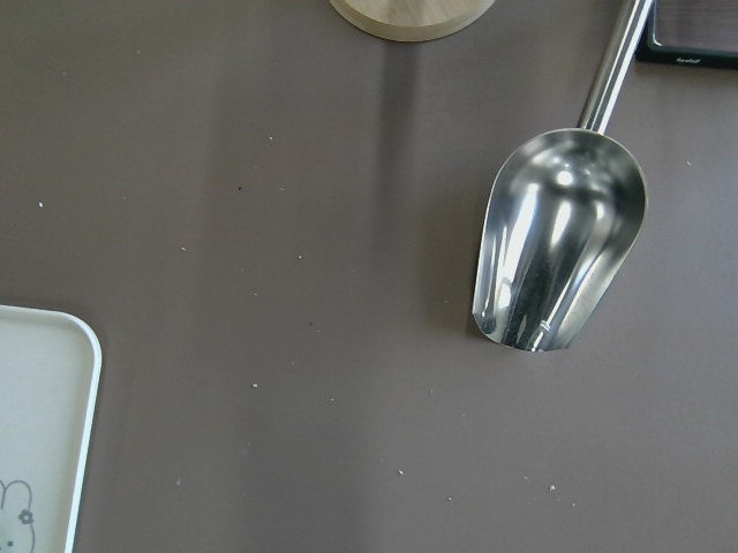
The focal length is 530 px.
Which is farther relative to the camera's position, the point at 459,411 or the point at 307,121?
the point at 307,121

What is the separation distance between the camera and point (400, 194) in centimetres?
38.6

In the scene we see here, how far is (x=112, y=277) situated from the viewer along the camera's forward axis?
38.7 centimetres

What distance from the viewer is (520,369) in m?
0.370

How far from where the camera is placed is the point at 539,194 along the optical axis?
1.160 feet

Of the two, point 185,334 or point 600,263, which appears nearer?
point 600,263

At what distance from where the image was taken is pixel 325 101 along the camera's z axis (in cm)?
39.5

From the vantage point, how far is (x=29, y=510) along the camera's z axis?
14.57 inches

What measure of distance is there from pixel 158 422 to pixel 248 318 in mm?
96

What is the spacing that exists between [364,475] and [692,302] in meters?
0.257

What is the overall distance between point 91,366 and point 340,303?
0.182 meters

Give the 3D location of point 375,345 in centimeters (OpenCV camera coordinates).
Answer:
(0.3, 4.9, 37.5)

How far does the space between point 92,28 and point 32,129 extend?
0.090 m

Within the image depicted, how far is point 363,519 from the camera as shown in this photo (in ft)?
1.191

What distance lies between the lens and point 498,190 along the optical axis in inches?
13.53

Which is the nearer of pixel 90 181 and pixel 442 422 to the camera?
pixel 442 422

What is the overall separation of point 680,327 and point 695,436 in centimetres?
7.4

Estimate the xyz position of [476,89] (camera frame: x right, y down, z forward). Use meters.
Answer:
(0.078, -0.136, 0.392)

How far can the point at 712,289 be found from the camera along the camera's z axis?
0.370m

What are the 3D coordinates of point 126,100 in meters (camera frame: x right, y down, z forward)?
(-0.184, -0.131, 0.401)

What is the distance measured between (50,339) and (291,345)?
0.174 m
